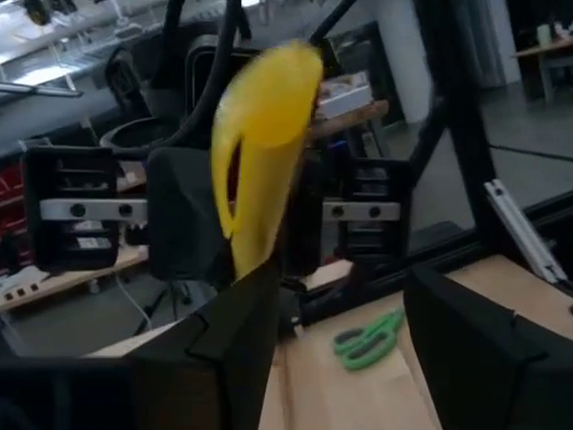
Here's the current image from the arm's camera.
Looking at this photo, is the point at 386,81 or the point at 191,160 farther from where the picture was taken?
point at 386,81

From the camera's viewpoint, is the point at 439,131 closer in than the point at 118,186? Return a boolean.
false

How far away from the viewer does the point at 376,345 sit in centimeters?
46.0

